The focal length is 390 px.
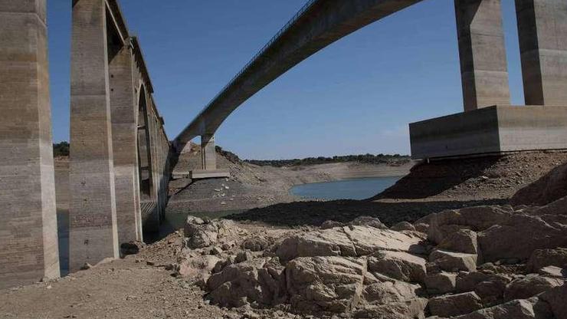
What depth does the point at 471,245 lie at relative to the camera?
5098mm

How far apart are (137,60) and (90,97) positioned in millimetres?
12933

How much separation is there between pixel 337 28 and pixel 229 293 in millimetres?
19933

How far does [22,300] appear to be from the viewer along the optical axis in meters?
7.60

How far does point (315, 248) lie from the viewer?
5.89 m

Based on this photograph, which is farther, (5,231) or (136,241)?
(136,241)

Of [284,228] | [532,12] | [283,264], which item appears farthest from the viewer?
[532,12]

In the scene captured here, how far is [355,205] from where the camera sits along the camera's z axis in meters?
18.3

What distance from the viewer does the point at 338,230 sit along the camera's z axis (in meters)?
6.48

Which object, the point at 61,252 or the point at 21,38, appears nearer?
the point at 21,38

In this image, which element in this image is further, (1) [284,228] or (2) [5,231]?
(1) [284,228]

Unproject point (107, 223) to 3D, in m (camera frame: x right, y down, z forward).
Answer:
(-6.90, 2.51, 15.47)

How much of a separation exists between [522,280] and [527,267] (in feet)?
1.84

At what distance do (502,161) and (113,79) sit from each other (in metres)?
20.3

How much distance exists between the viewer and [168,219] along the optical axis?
40.6 meters

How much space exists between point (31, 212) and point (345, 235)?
8.48m

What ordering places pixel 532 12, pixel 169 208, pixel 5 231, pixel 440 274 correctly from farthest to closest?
1. pixel 169 208
2. pixel 532 12
3. pixel 5 231
4. pixel 440 274

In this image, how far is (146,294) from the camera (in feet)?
23.4

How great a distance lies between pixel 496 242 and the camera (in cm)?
504

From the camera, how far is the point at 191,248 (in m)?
10.1

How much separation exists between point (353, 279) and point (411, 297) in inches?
28.6

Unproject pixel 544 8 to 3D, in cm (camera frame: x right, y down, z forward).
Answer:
(1191, -687, 1791)

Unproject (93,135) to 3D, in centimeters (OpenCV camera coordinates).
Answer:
(-743, -94, 1531)
